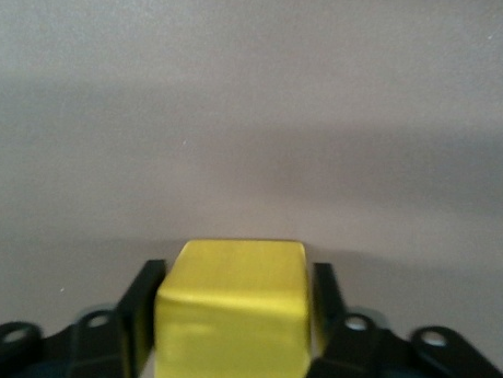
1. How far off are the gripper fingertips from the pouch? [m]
I can't see the pouch here.
2. Give the pixel coordinates of the block.
(232, 310)
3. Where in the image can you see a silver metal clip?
This photo doesn't show any silver metal clip.
